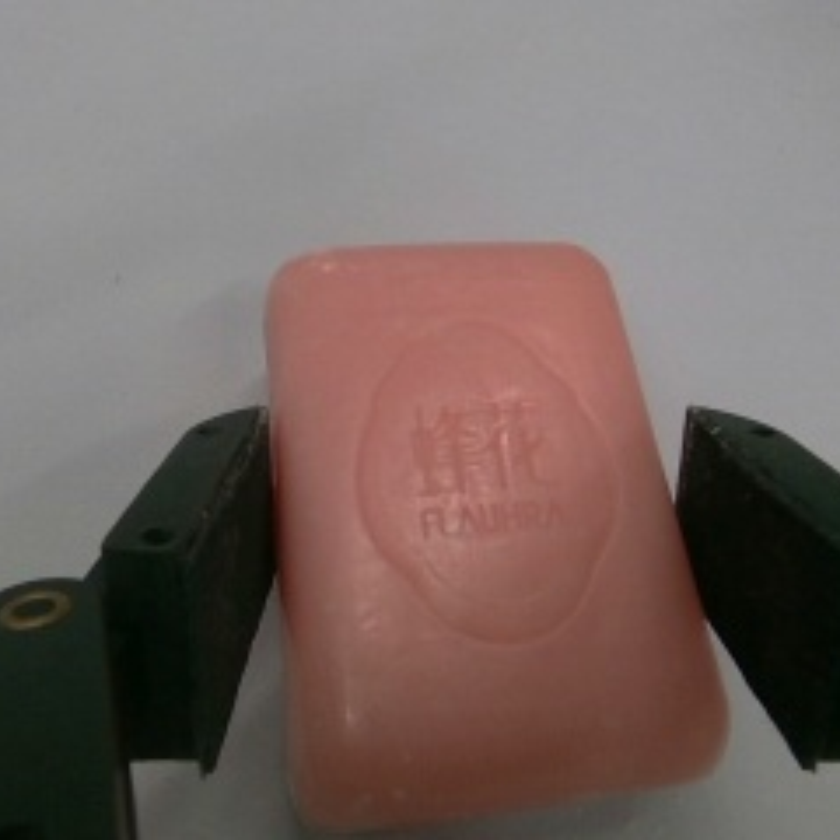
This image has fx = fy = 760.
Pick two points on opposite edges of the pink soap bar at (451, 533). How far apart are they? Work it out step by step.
Actual size ~ 4.5 cm
Endpoints: (280, 543), (672, 521)
Apparent size = sqrt((672 - 280)**2 + (543 - 521)**2) = 393 px
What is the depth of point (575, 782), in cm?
7.7
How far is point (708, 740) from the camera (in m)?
0.082
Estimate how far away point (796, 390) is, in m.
0.141
